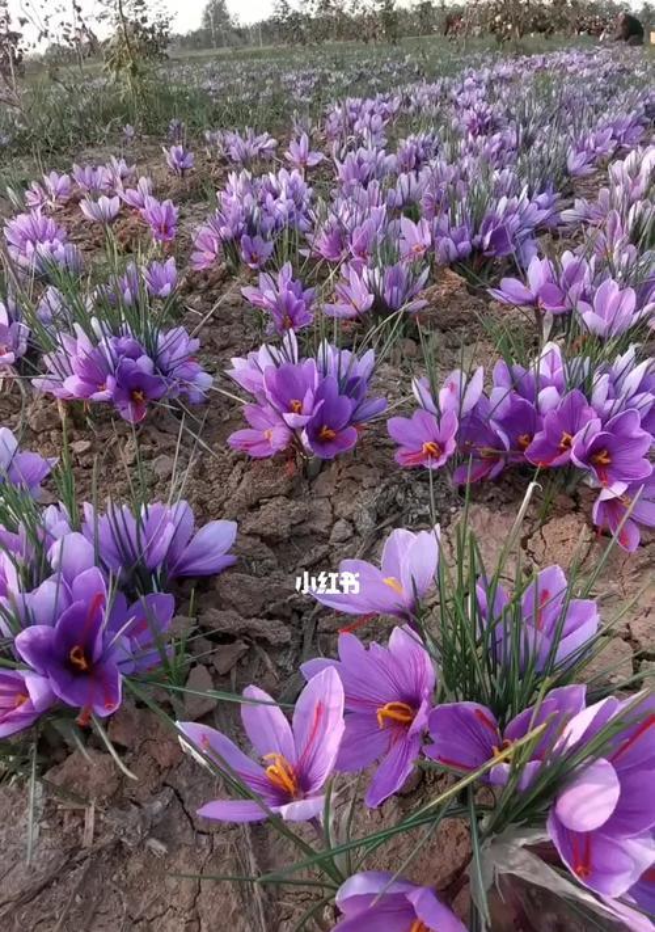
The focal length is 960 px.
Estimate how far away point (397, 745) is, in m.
0.48
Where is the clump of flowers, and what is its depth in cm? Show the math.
Location: (123, 370)
Edges: (45, 366), (210, 376)
Size in pixels = √((210 - 45)² + (376 - 366)²) = 165 px
Physical size ≈ 13.5 cm
Distance from the camera = focal length · physical size / size in pixels = 960 · 13.5 / 165 = 78.5 cm
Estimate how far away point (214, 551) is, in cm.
62.4
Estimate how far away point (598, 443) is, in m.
0.67
